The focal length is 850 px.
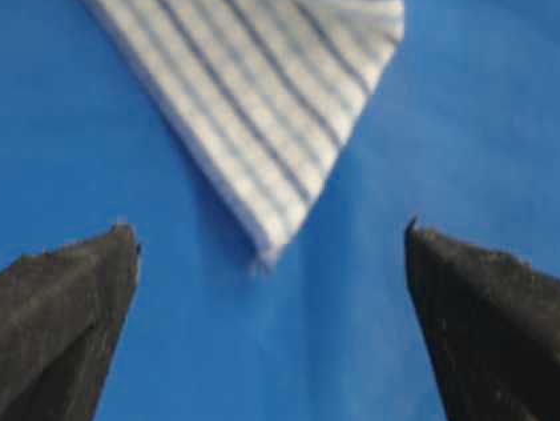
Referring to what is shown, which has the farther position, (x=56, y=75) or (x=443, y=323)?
(x=56, y=75)

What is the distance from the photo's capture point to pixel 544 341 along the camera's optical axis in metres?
0.10

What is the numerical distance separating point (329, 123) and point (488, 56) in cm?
10.0

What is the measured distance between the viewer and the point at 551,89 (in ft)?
1.48

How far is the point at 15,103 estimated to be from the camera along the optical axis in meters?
0.41

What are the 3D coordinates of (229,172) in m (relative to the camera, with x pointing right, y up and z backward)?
(-0.024, 0.018, -0.402)

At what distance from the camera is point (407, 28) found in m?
0.45

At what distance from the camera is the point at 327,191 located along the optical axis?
16.47 inches

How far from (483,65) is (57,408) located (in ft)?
1.19

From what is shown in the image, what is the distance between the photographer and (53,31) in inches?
16.57

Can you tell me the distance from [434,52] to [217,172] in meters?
0.14

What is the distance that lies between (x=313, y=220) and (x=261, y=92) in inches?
2.66

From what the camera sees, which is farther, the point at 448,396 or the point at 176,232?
the point at 176,232

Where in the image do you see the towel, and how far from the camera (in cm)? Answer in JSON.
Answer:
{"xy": [249, 51], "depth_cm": 42.2}

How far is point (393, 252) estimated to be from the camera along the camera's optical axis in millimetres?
413

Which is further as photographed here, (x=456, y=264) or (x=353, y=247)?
(x=353, y=247)

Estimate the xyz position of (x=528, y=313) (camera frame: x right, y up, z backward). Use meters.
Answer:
(0.032, -0.013, -0.109)

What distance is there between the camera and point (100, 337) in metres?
0.14
